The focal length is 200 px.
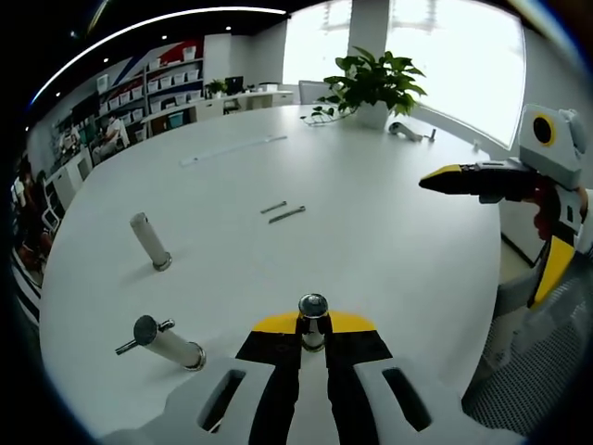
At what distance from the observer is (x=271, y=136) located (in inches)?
19.95

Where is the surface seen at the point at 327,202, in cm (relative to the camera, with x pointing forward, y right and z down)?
(27.6, 2.5, -3.5)

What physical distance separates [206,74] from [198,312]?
211.38 inches

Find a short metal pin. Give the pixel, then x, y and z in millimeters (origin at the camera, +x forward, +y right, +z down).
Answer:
(312,320), at (88, 2, 45)

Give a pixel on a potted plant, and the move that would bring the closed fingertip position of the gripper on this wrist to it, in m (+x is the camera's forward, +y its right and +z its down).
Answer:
(371, 84), offset (0.463, 0.231, -0.600)

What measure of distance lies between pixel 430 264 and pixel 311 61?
3818 mm

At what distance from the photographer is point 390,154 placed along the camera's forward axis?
47.4 cm

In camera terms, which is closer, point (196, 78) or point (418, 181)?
point (418, 181)

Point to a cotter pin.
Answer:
(126, 348)

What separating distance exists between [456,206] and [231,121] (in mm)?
821

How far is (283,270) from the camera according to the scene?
18.6 cm

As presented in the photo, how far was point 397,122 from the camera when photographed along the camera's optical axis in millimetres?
670

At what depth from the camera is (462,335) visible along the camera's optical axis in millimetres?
130

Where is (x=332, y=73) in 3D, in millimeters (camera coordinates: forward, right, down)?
(2456, 365, -2481)

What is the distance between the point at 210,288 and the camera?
0.531ft

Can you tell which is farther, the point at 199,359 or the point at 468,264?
the point at 468,264

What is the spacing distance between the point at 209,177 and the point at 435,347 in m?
0.403

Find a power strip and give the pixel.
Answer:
[233, 148]

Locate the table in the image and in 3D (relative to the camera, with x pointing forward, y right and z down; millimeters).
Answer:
(283, 210), at (255, -35, -21)

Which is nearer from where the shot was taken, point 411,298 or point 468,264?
point 411,298

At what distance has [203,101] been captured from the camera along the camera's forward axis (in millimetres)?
1952

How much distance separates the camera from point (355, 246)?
21.6 cm
